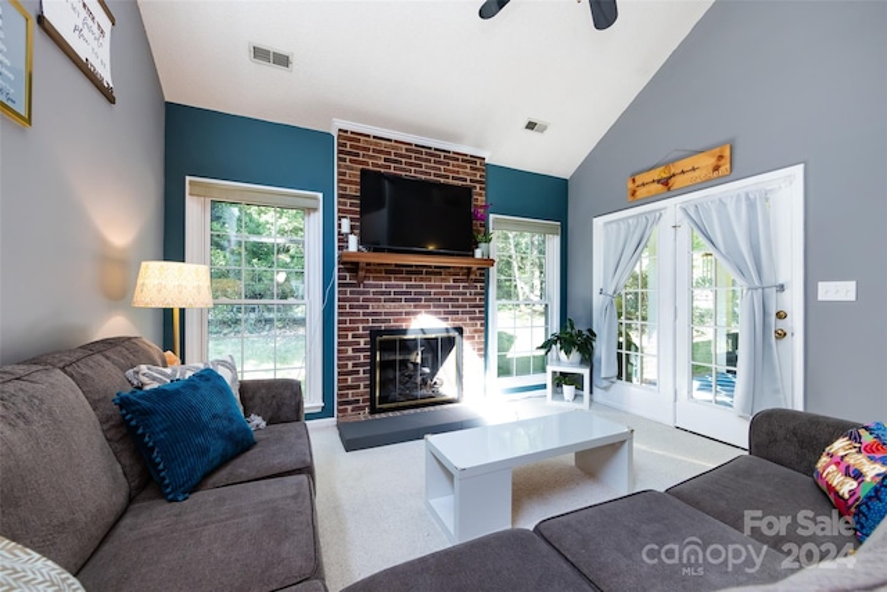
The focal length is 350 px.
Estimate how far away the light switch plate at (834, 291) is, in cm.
224.4
